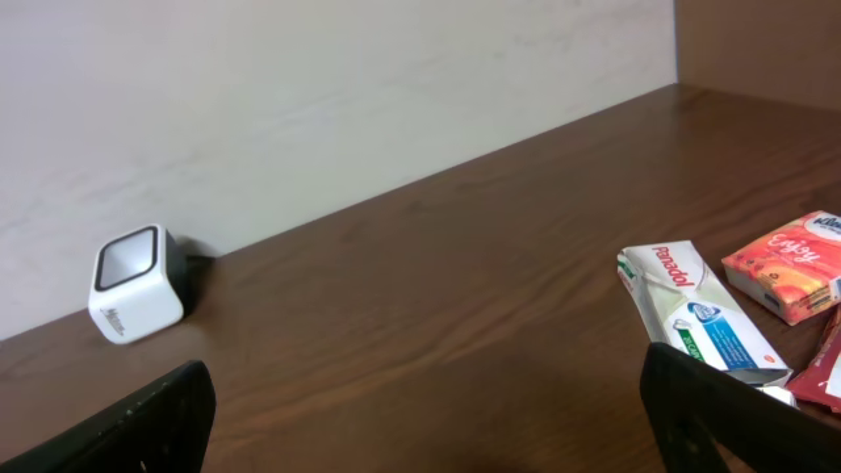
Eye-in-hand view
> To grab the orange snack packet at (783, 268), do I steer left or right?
I'd say right.
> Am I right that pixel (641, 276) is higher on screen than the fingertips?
Yes.
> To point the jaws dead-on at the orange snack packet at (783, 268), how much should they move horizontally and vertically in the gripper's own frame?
You'd move 232mm right and 59mm down.
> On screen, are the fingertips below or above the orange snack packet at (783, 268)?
The fingertips appear below the orange snack packet at (783, 268) in the 2D image.
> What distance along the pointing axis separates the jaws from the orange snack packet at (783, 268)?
About 165mm, forward only.
